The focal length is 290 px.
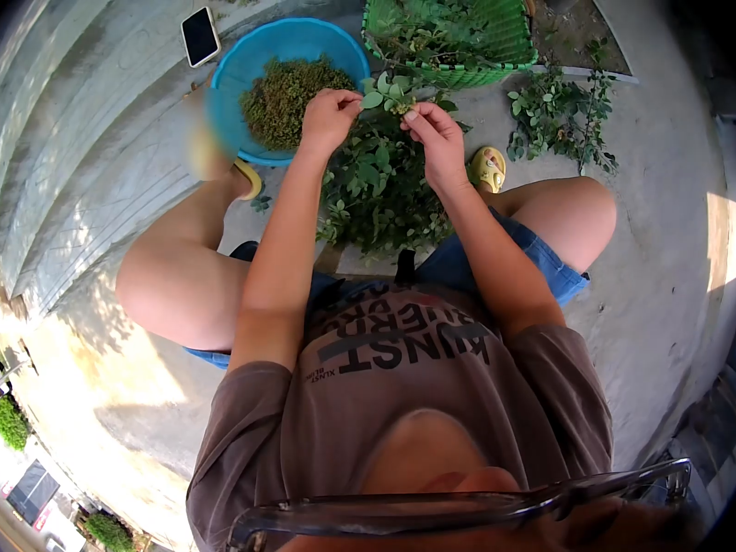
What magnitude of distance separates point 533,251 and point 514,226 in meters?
0.055

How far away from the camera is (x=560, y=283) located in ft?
1.119

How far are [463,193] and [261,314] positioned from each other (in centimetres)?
28.3

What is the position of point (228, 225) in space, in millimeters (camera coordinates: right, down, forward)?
(-457, -171, 850)

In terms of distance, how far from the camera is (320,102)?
315mm

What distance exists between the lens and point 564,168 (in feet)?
2.397

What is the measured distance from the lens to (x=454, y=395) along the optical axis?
216 millimetres

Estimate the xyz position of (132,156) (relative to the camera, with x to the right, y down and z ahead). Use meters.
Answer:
(-0.733, -0.395, 0.606)

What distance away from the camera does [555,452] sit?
0.149 m

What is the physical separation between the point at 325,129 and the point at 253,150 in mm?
348

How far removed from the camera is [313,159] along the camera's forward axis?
0.313 metres

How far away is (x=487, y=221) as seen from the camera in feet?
1.105

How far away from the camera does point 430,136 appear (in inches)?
12.54

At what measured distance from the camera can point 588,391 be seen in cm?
18.7

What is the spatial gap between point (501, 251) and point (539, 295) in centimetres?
7.6

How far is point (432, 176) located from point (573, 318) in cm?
102.5

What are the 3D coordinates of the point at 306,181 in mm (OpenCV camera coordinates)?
(-71, -113, 317)
